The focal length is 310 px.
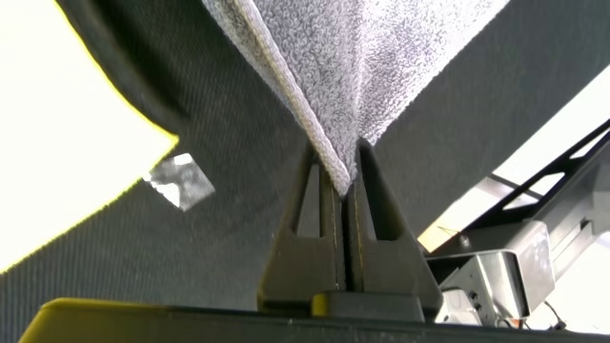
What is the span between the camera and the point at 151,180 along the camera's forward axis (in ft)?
0.425

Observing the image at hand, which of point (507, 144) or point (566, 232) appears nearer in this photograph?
point (507, 144)

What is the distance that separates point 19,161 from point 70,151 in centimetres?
1.4

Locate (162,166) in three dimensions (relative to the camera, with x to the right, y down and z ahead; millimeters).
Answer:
(-58, -2, 130)

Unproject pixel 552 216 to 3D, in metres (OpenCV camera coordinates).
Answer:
(0.277, 0.051, 0.334)

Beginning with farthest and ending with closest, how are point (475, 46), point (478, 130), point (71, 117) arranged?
point (478, 130), point (475, 46), point (71, 117)

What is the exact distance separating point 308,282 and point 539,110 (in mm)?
306

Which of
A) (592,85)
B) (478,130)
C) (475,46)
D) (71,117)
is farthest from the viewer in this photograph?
(592,85)

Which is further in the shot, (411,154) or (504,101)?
(504,101)

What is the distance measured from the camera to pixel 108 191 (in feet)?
0.358

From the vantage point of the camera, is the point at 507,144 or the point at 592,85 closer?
the point at 507,144

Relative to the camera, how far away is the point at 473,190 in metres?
0.275

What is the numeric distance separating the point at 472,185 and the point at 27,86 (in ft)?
0.974

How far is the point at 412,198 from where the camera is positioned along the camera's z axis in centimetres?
23.3

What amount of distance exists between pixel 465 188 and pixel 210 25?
0.798 ft

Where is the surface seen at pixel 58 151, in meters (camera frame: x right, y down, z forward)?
(-0.078, -0.006, 0.099)

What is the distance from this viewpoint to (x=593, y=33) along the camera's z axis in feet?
0.891

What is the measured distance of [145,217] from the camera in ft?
0.442

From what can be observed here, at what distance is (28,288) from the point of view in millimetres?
121

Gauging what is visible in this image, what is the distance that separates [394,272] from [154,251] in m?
0.113

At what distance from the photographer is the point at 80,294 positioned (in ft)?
0.439

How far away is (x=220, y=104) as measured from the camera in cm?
13.2

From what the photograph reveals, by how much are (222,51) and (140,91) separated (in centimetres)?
3.6
